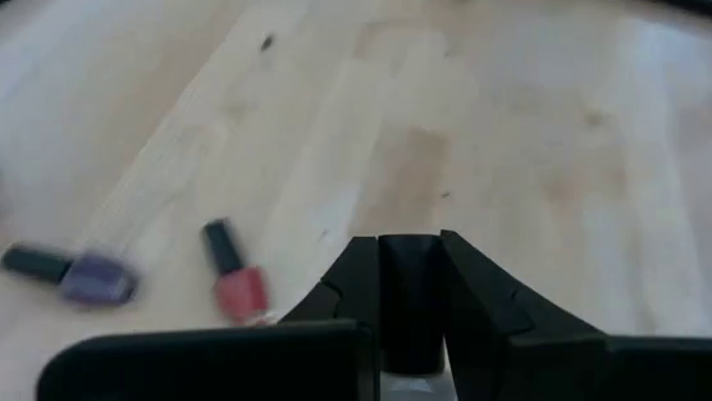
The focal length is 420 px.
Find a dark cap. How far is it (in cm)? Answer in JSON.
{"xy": [37, 264], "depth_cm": 19.9}
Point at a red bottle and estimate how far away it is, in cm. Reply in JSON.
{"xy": [238, 286], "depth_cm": 20.8}
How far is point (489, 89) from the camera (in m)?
0.337
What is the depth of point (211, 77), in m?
0.298
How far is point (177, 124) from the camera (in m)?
0.272
